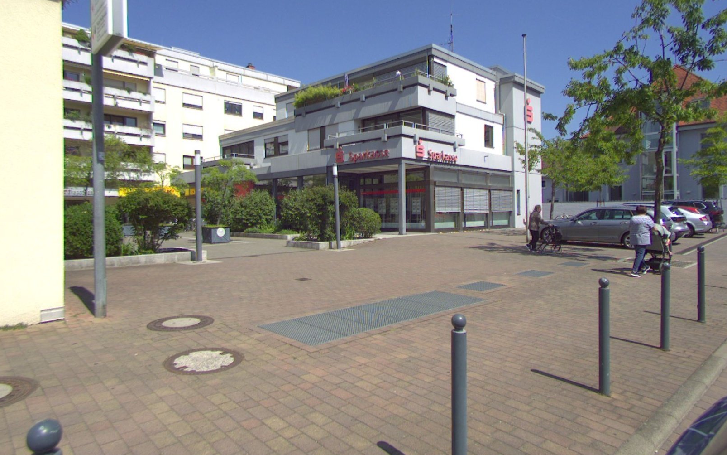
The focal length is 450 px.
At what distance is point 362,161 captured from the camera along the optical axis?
22.4m

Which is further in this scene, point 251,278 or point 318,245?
point 318,245

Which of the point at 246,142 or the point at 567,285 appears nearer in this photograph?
the point at 567,285

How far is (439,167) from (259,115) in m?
27.3

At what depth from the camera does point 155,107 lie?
36.8 meters

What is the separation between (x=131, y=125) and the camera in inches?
1515

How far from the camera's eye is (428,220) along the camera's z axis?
2259 centimetres

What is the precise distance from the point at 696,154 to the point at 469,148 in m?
14.3

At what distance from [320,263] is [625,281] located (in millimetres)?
6589

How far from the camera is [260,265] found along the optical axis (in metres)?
11.0

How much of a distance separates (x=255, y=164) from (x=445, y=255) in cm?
2205

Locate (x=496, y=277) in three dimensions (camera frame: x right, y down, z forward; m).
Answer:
(2.74, 0.99, 9.50)

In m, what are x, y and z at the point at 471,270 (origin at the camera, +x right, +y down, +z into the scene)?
(2.42, 0.93, 10.31)

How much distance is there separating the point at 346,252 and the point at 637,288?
8.19m

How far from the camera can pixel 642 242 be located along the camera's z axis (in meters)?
10.1

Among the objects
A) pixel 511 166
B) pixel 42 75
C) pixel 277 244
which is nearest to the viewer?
pixel 42 75

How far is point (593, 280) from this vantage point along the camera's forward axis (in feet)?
30.5

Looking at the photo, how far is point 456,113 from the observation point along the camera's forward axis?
81.1ft

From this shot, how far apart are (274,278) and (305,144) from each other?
20.5m

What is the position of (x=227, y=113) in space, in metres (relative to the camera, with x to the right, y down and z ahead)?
(-12.94, -10.45, 41.77)

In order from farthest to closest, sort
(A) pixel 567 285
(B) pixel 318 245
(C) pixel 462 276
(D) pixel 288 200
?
(D) pixel 288 200 → (B) pixel 318 245 → (C) pixel 462 276 → (A) pixel 567 285

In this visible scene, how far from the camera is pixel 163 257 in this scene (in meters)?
12.2

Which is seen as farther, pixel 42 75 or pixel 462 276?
pixel 462 276
